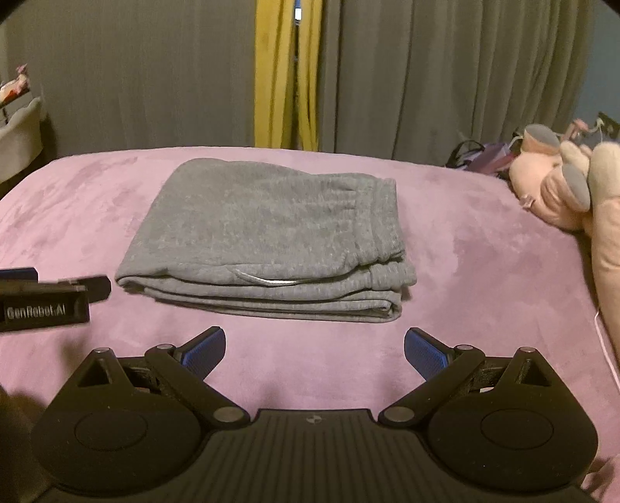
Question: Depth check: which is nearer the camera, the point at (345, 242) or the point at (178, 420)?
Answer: The point at (178, 420)

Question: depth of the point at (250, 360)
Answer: About 27.6cm

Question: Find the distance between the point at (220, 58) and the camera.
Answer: About 82.6cm

